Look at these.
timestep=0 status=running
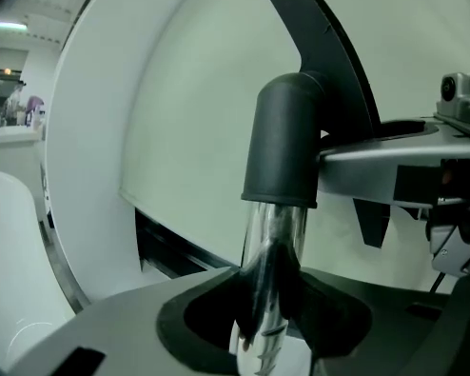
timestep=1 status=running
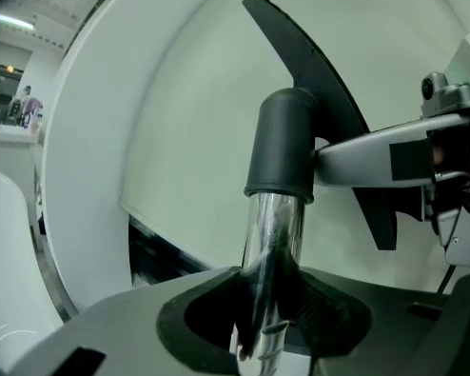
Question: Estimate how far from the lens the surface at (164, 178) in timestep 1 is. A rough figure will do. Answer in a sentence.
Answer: I'd say 24 centimetres.

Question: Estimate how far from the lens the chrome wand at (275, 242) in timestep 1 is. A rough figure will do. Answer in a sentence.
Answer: That's 7 centimetres.

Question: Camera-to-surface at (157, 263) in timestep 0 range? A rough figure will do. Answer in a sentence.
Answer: Its depth is about 50 centimetres.

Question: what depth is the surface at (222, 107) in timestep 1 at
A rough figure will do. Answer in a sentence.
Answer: I'd estimate 21 centimetres.

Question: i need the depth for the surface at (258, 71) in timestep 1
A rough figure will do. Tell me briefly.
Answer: Maybe 19 centimetres.

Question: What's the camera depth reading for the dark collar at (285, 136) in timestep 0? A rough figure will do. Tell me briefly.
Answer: Somewhere near 6 centimetres.

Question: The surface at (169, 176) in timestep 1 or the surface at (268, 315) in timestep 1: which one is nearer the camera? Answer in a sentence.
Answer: The surface at (268, 315) in timestep 1 is closest.

